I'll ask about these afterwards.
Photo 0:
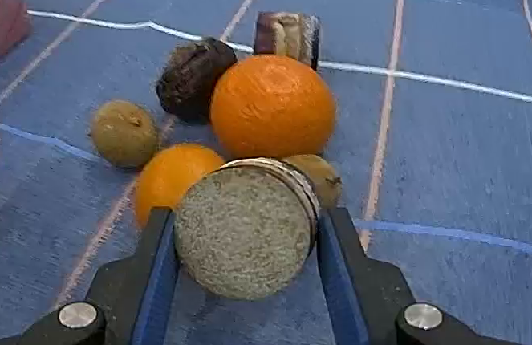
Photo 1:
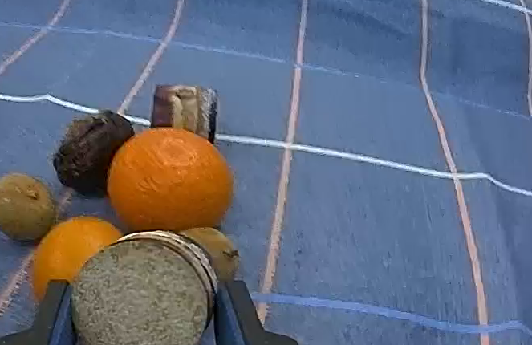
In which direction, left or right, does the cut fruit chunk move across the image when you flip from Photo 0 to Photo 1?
left
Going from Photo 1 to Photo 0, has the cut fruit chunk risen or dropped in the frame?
risen
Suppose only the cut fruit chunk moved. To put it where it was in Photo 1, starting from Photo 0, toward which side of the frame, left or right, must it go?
left
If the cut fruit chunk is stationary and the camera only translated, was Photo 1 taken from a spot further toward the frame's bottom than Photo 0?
no
